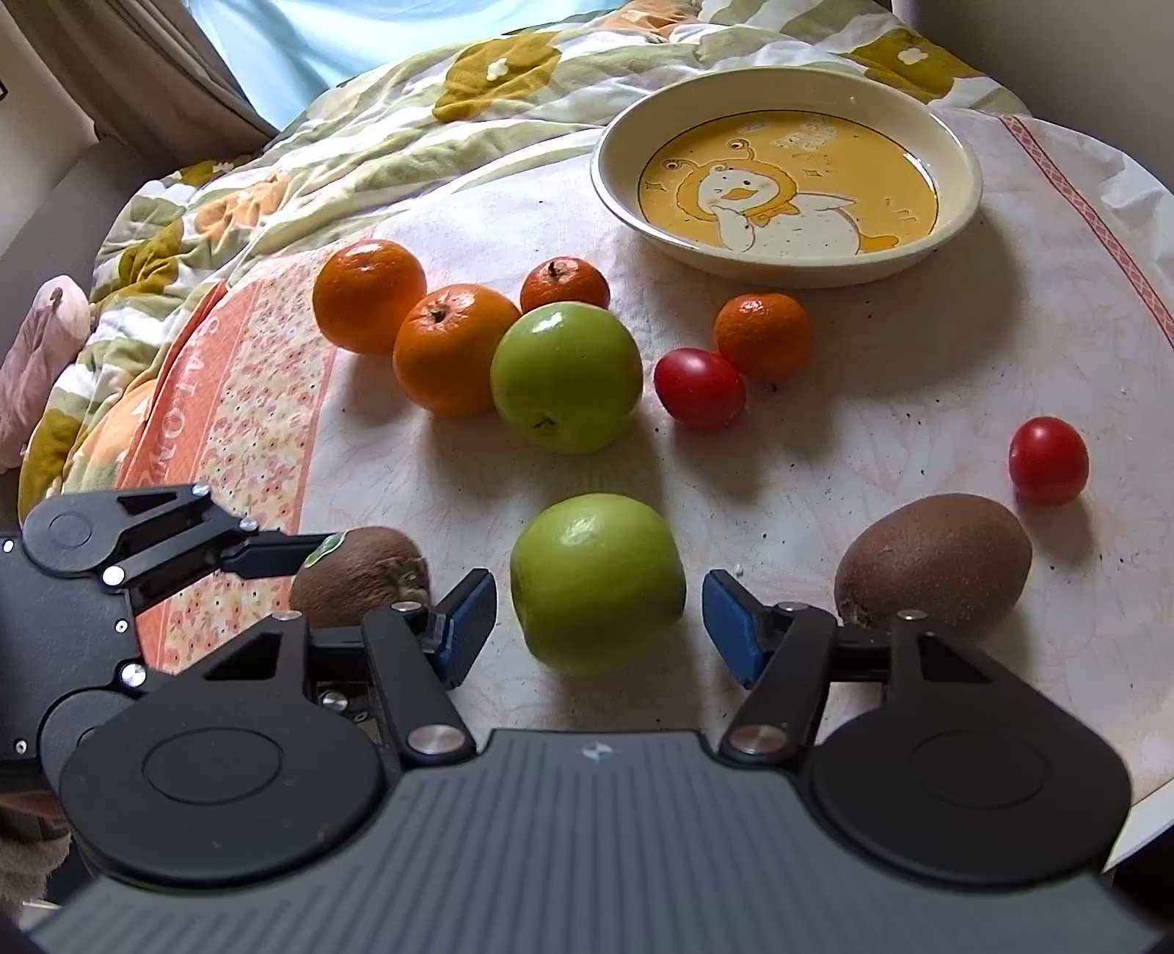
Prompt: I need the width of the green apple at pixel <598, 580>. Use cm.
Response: 4.6 centimetres

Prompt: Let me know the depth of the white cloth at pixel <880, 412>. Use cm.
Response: 18.7 centimetres

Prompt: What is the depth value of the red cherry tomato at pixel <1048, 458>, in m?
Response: 0.138 metres

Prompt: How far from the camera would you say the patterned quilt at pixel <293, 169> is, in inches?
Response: 34.5 inches

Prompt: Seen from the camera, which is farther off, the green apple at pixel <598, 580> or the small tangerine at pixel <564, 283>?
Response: The small tangerine

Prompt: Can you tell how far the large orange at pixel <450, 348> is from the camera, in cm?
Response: 20.5 centimetres

